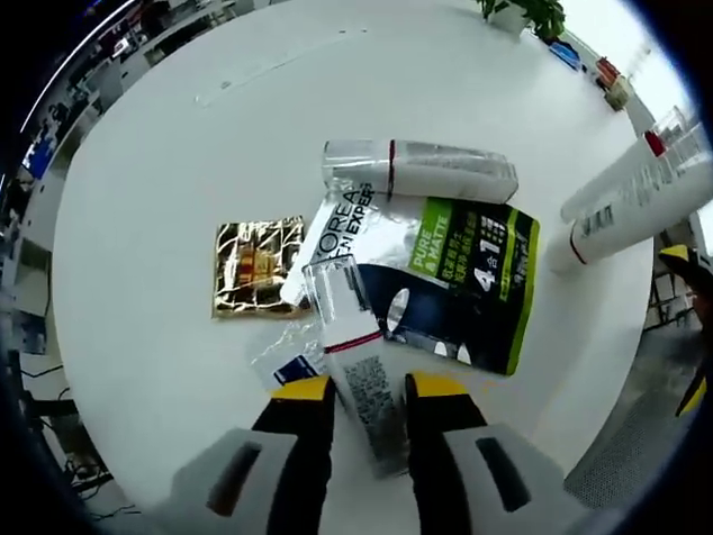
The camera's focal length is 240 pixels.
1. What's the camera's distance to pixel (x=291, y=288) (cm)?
It's about 13.6 cm away.
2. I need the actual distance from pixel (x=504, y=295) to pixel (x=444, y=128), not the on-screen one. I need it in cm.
About 14.6 cm apart.
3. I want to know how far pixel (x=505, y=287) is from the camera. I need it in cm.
Approximately 13.4 cm.
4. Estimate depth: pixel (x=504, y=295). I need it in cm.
I'd say 13.3 cm.
